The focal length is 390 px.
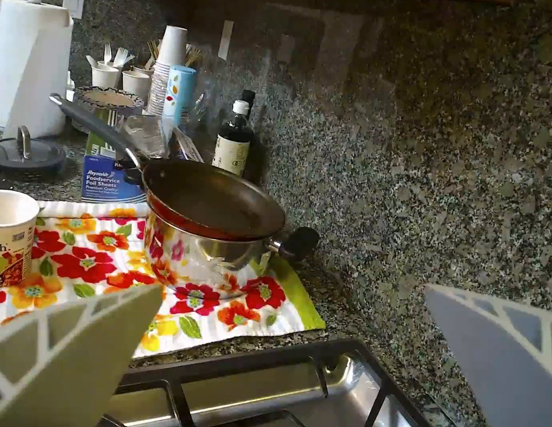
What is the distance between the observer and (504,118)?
384mm

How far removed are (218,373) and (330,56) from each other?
1.754 ft

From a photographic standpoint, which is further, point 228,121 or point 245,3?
point 245,3

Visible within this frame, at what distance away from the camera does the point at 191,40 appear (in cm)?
143.1

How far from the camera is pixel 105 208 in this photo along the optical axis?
0.650 meters

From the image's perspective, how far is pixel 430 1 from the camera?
467mm

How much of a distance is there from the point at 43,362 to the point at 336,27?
694 millimetres

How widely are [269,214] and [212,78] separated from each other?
773 mm

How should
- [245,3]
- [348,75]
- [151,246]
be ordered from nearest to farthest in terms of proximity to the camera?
1. [151,246]
2. [348,75]
3. [245,3]

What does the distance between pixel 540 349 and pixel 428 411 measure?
1.476ft

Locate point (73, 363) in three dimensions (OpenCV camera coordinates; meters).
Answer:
(-0.039, 0.029, 0.073)

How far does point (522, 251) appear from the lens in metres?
0.370

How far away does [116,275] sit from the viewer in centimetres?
53.0

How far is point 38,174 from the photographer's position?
0.708 meters

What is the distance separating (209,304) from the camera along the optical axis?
0.522 metres

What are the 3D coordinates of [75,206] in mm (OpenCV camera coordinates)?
(-328, -9, 628)

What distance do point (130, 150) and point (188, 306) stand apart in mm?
236

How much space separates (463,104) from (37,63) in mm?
795

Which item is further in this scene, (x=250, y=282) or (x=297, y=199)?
(x=297, y=199)

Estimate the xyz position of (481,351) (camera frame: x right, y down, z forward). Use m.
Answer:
(0.044, 0.030, 0.081)

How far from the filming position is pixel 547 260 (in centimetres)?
34.7

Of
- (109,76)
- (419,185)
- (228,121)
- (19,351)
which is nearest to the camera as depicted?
(19,351)

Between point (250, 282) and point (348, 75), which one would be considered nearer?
point (250, 282)
